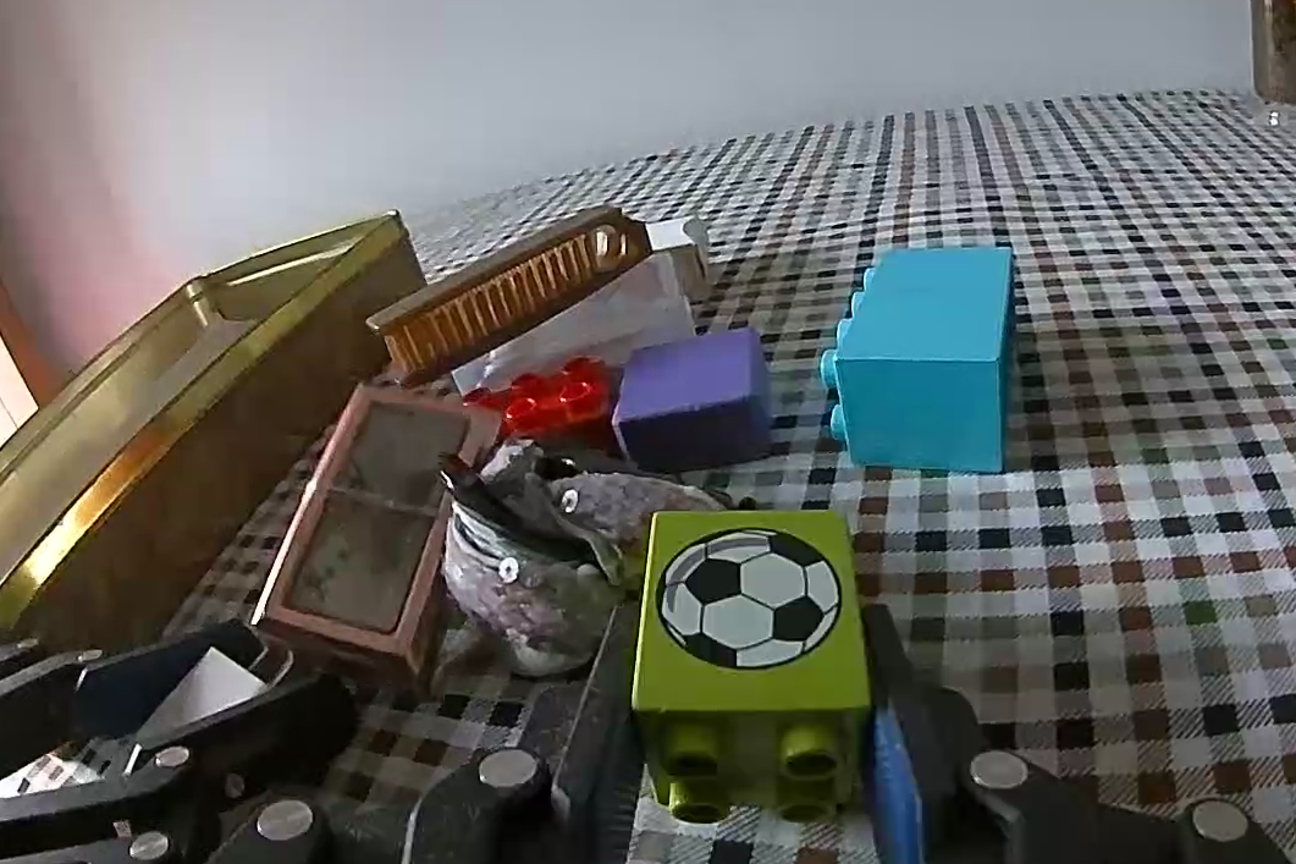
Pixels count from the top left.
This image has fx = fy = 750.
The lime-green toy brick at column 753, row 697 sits 9.2 cm from the camera.
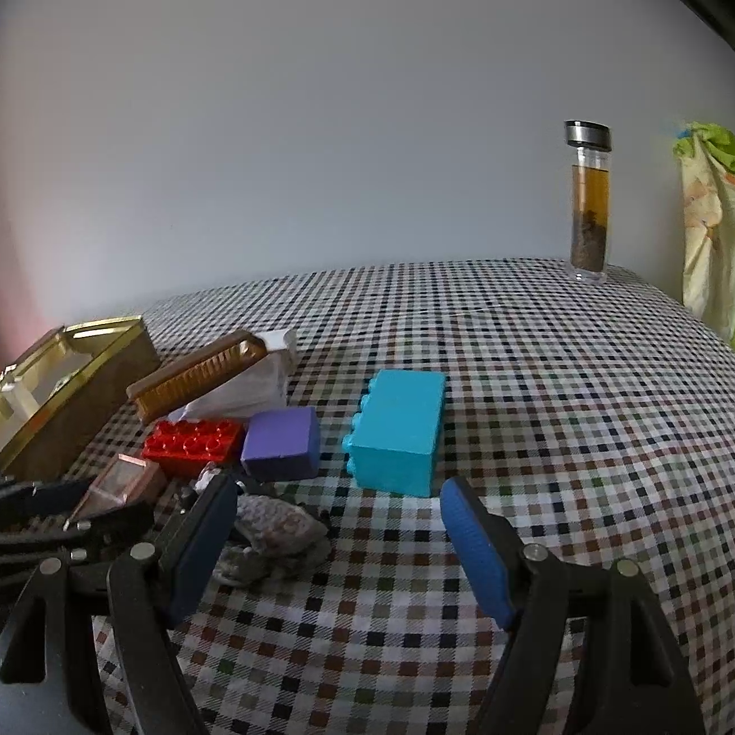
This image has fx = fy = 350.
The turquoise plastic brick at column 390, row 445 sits 14.8 cm from the camera.
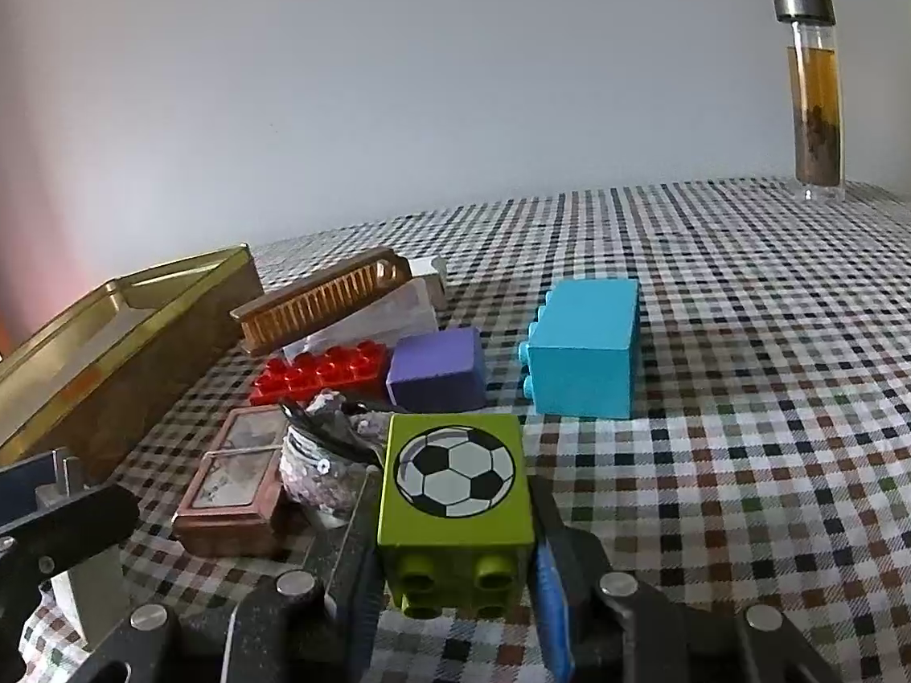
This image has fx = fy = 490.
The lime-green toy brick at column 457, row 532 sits 9.3 cm from the camera.
